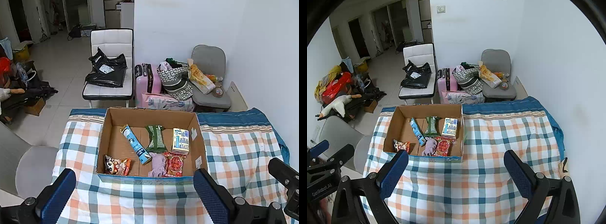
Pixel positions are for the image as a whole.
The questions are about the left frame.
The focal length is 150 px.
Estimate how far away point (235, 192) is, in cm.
43.2
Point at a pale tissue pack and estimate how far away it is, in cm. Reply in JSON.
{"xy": [180, 140], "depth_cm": 51.4}
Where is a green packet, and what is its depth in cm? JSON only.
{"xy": [155, 137], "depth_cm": 52.6}
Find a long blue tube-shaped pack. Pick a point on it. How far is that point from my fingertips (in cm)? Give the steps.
Where the fingertips would meet: pixel (133, 165), depth ≈ 13.1 cm
Long blue tube-shaped pack: pixel (134, 144), depth ≈ 53.0 cm
Forward = object depth − fingertip depth = 53.0 − 13.1 = 39.9 cm
Right of the fingertips ≈ 0.4 cm
Down from the fingertips ≈ 2.8 cm
Total distance = √(forward² + right² + down²) = √(39.9² + 0.4² + 2.8²) = 40.0 cm
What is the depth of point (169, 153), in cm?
50.4
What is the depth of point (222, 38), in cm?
101.6
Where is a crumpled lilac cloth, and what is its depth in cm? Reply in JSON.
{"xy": [157, 165], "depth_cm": 47.0}
